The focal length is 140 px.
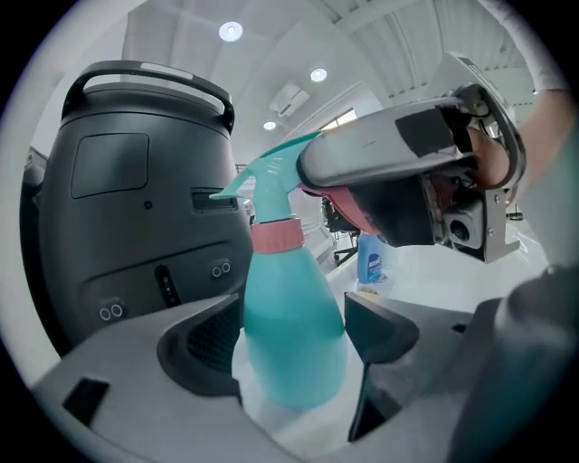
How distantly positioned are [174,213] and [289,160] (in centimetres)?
26.6

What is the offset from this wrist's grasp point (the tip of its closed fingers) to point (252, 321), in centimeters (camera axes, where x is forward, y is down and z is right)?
(-4.3, -0.2, -3.0)

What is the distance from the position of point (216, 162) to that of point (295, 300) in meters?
0.379

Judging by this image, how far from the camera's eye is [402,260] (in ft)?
0.833

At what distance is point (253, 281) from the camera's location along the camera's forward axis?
6.8 centimetres

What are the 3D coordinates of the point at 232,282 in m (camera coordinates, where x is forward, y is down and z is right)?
(0.300, 0.126, -0.140)

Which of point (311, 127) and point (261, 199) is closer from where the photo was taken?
point (261, 199)

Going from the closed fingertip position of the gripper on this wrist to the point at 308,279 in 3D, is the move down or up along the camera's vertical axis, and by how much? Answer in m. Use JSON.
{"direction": "up", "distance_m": 0.029}

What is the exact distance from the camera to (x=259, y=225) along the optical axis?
6.9 centimetres

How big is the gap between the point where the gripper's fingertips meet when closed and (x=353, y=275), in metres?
0.180

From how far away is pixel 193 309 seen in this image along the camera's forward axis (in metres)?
0.052

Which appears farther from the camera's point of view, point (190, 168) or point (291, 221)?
point (190, 168)

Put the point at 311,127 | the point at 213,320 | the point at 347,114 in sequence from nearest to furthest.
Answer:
the point at 213,320, the point at 347,114, the point at 311,127

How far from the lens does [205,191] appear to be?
275 millimetres

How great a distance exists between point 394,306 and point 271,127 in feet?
21.878

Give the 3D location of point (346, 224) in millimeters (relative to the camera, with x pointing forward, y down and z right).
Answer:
(1277, -51, 532)

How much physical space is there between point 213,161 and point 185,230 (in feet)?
0.627

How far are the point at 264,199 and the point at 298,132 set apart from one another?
21.856 ft

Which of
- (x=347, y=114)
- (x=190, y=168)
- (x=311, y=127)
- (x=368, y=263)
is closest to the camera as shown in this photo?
(x=368, y=263)

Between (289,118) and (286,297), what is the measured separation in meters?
6.731

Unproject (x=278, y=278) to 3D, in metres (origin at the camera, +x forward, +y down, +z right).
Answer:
(0.063, 0.024, -0.006)

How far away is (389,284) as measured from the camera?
209mm

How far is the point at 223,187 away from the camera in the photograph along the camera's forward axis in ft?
1.055

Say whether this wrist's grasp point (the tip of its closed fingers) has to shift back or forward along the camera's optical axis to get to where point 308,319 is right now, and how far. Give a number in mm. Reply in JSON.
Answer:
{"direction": "back", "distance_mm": 49}

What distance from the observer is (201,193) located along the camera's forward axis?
26.6 cm

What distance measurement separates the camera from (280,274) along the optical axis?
63mm
